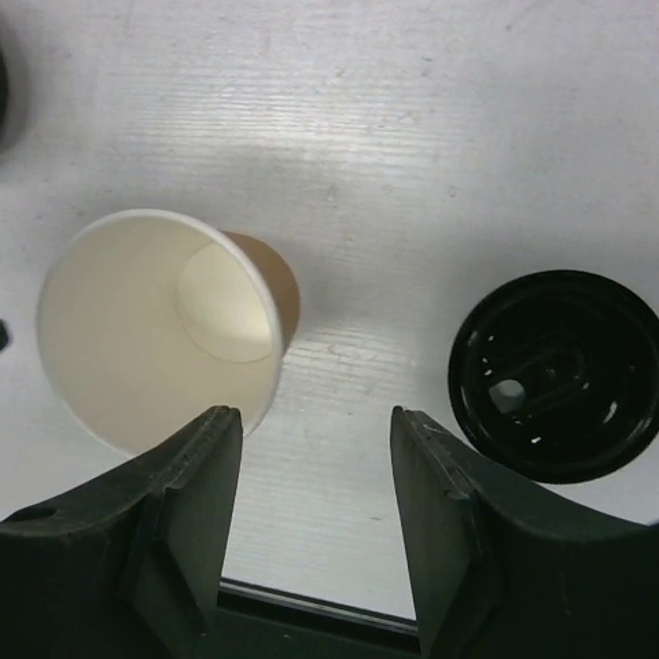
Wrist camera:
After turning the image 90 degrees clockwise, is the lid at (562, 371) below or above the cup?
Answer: below
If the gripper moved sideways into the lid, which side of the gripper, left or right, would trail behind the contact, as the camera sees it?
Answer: left
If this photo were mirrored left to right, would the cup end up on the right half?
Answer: yes
